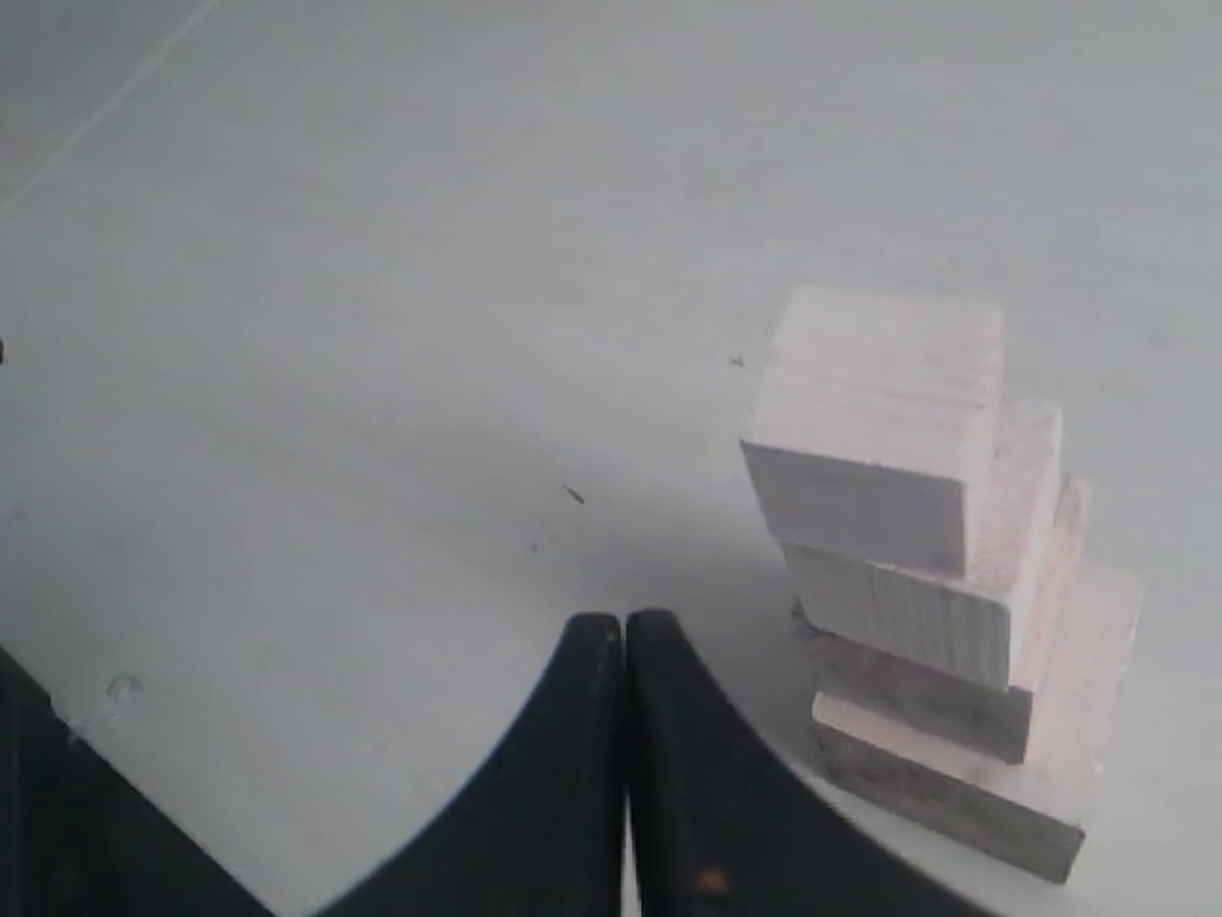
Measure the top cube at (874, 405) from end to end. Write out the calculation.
Actual size ≈ 5.4 cm
Edge pixels: (849, 557), (893, 299)
Size in pixels = sqrt((893 - 849)^2 + (557 - 299)^2) = 262 px
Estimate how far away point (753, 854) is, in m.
0.067
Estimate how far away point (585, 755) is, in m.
0.084
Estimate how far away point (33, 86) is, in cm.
85.0
